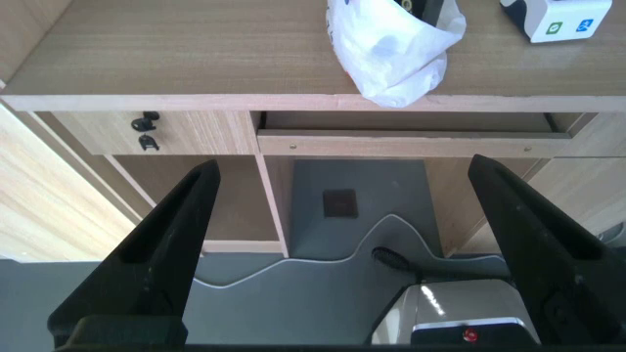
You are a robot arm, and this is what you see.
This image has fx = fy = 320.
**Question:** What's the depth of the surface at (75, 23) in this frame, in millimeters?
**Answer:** 512 millimeters.

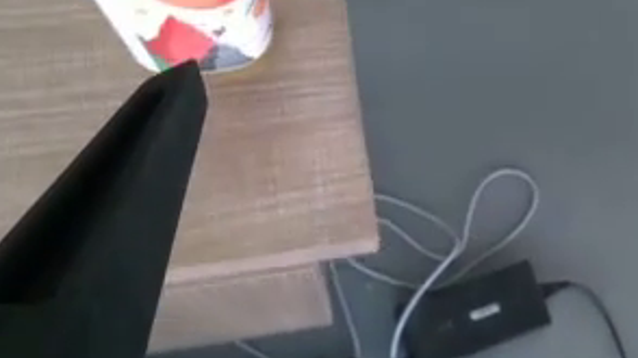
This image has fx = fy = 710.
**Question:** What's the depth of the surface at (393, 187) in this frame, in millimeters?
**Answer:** 1047 millimeters.

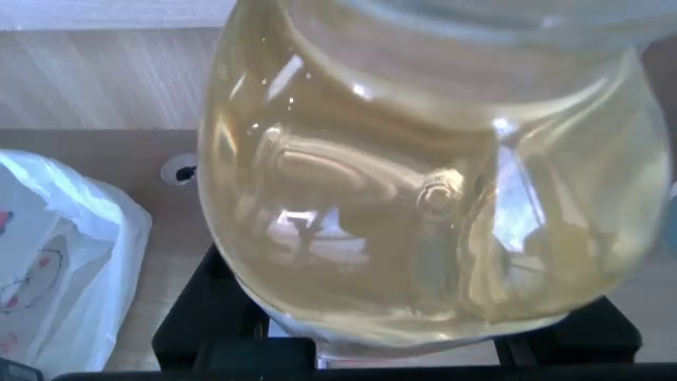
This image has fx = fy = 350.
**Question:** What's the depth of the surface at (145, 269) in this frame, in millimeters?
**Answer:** 379 millimeters.

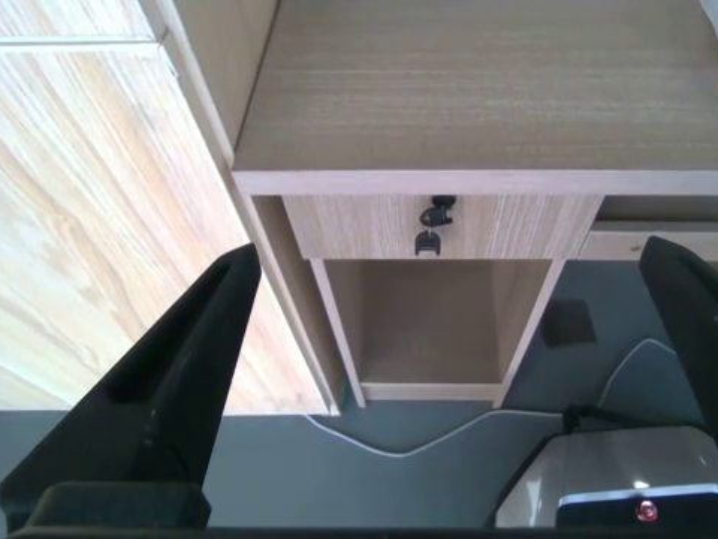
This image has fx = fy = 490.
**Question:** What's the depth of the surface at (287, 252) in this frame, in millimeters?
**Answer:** 539 millimeters.

